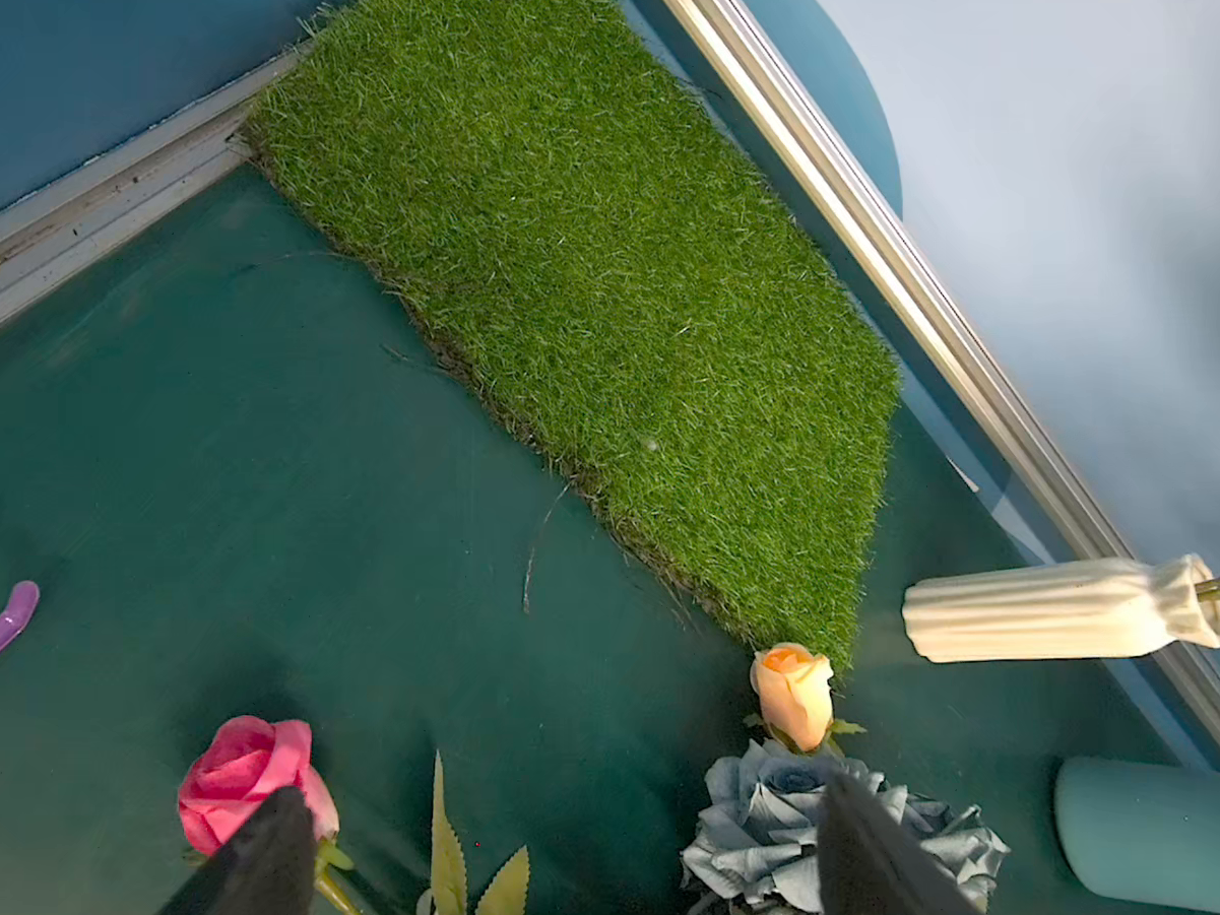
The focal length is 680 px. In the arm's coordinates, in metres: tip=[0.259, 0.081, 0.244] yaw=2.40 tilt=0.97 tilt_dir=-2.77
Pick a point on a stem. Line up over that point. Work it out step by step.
Stem: at (337, 892)
Where the gripper would land: (266, 720)
Offset right in the image ≈ 0.035 m
Offset up in the image ≈ -0.057 m
Image right, in the arm's axes = (cos(yaw), sin(yaw)) = (cos(2.40), sin(2.40)) = (-0.737, 0.675)
Image up, in the arm's axes = (-sin(yaw), cos(yaw)) = (-0.675, -0.737)
Move = offset right × image right + offset up × image up = 0.035 × (-0.737, 0.675) + (-0.057) × (-0.675, -0.737) = (0.013, 0.066) m
Goal = tip + move = (0.259, 0.081) + (0.013, 0.066) = (0.272, 0.147) m
Distance to move = √(0.013² + 0.066²) = 0.067 m
Already lined up (within 0.02 m)? 0.067 ≥ 0.02, so no
